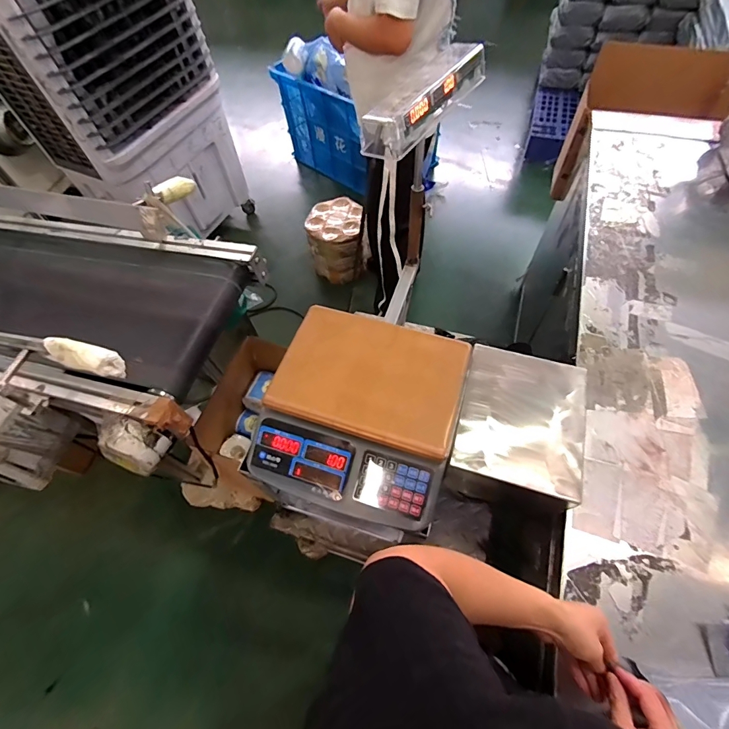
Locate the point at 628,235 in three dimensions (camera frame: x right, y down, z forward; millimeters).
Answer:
(637, -311, 938)

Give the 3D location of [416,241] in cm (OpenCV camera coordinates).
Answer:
(12.0, -28.5, 90.1)

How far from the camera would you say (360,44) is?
3.327 feet

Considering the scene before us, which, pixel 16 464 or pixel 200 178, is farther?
pixel 200 178

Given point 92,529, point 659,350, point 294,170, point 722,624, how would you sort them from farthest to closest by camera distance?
point 294,170
point 92,529
point 659,350
point 722,624

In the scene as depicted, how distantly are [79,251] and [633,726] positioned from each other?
117.4cm

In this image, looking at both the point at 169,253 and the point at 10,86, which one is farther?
the point at 10,86

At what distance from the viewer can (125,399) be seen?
0.609m

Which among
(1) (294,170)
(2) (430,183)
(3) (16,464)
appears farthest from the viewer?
(1) (294,170)

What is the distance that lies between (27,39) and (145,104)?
1.308 feet

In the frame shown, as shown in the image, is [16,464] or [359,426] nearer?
[359,426]

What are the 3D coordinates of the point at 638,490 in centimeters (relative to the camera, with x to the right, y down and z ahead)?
(45.2, 20.9, 64.3)

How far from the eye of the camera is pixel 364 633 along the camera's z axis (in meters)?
0.626

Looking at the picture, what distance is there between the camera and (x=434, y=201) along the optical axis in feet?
7.601

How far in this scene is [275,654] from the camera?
1.329m

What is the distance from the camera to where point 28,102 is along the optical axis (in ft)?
4.405

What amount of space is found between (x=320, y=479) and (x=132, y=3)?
1750mm

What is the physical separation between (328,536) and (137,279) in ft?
2.242

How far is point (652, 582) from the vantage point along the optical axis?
1.891ft

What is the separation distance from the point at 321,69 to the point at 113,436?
216.1 centimetres

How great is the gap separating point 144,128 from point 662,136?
1792 millimetres

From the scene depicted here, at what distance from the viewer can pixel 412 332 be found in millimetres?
692

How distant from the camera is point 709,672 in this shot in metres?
0.524
